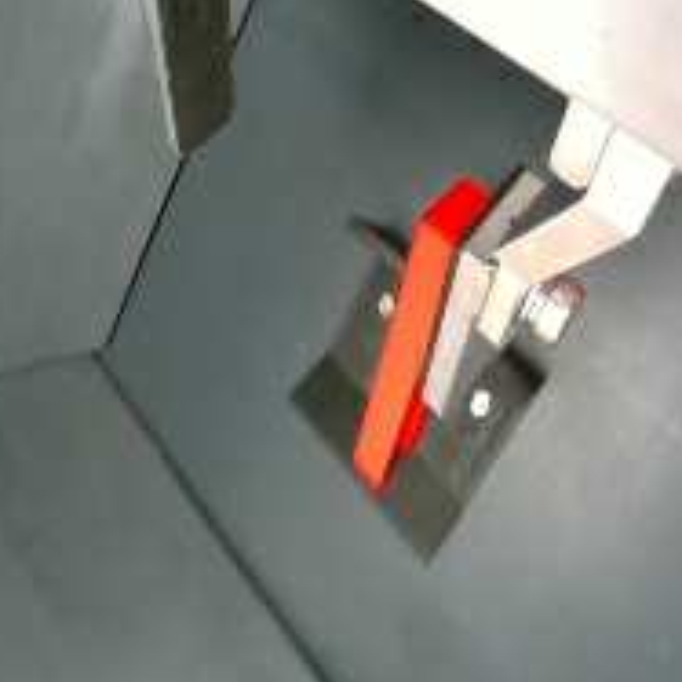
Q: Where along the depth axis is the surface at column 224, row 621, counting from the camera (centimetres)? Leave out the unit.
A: 42.1
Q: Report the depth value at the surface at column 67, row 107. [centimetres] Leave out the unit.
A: 41.4
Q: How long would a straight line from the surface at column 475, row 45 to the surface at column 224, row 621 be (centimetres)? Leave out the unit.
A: 34.7
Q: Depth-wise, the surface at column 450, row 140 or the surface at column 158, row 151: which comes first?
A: surface at column 450, row 140
